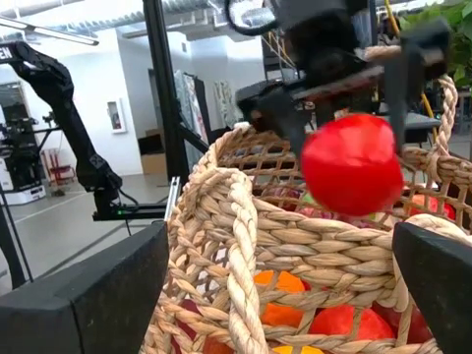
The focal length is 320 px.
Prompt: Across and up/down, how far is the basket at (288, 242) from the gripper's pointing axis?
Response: right 0.5 centimeters, down 3.1 centimeters

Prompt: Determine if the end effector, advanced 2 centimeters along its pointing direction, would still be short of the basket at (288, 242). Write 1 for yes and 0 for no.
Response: 1

